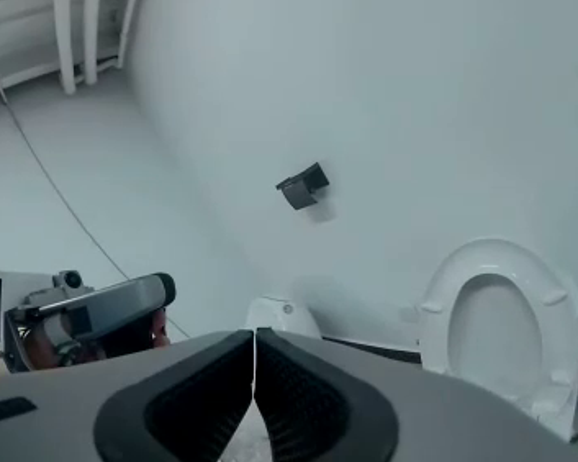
the spot at column 203, row 279 camera distance: 164.6 centimetres
the spot at column 423, row 123 distance from viewpoint: 61.6 centimetres
deeper of the spot at column 81, row 203 and the spot at column 475, row 261: the spot at column 81, row 203
